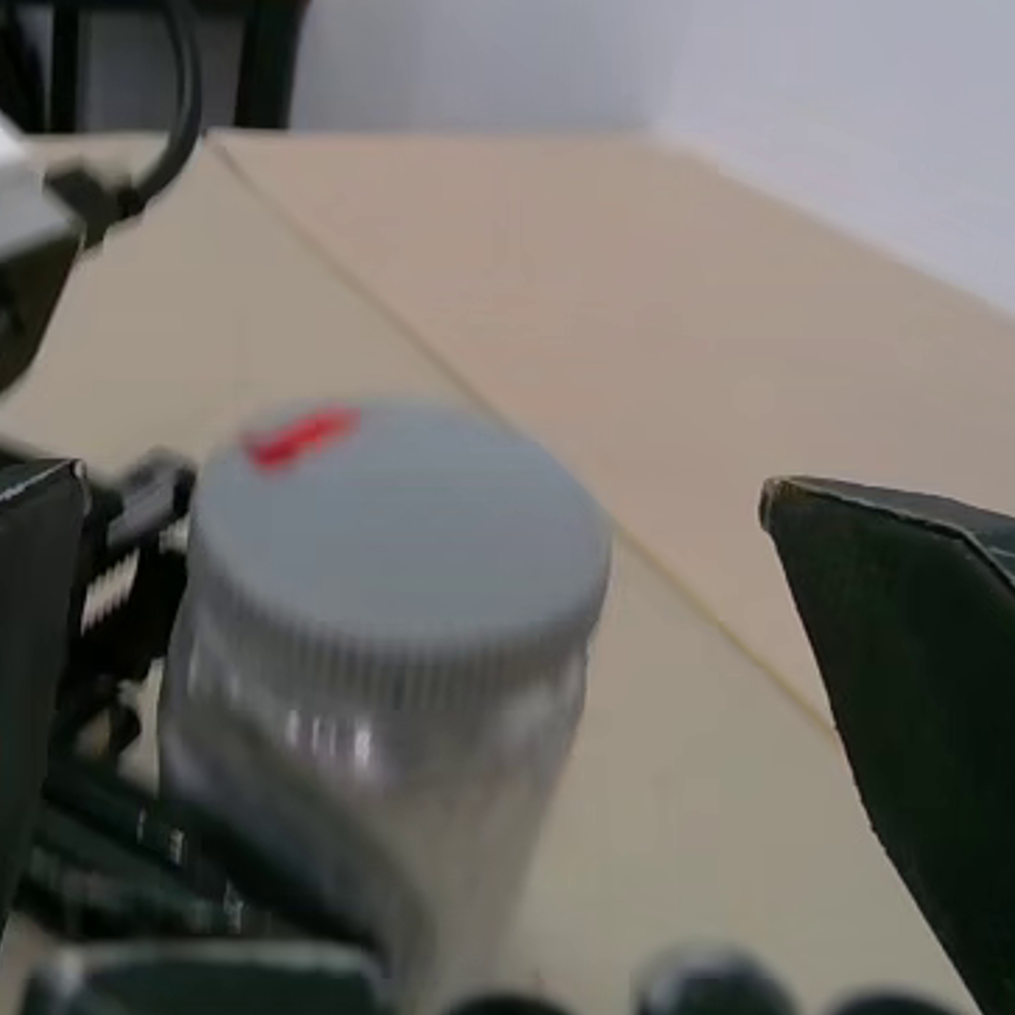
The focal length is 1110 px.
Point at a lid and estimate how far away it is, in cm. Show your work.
Location: (395, 552)
Opposite edges: (191, 556), (608, 556)
Size in pixels = 608 − 191 = 417 px
True size ≈ 4.9 cm
Depth = focal length × true size / size in pixels = 1110 × 4.9 / 417 = 13.0 cm
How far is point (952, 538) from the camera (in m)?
0.08
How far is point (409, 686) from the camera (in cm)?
11.8
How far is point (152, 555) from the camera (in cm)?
20.5
